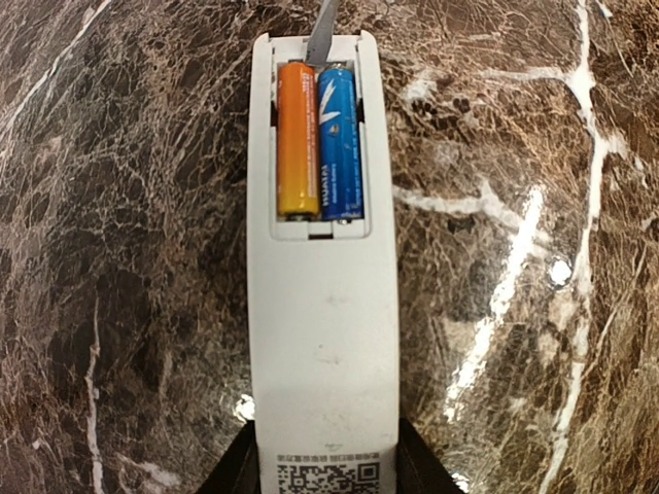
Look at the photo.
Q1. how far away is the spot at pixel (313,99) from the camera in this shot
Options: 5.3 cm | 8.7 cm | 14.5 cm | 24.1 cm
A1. 8.7 cm

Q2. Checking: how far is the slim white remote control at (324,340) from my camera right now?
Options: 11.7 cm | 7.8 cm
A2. 7.8 cm

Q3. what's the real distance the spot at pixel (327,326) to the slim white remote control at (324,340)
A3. 0.3 cm.

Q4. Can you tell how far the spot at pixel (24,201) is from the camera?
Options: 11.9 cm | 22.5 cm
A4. 11.9 cm

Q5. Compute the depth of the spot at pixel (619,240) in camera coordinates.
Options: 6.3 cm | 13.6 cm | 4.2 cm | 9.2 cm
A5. 9.2 cm

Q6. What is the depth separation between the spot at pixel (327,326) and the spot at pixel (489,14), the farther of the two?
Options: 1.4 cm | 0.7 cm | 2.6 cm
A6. 2.6 cm

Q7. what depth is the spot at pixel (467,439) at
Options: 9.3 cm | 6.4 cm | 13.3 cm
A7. 9.3 cm

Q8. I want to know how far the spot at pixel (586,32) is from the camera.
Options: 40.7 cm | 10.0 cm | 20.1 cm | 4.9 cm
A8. 10.0 cm

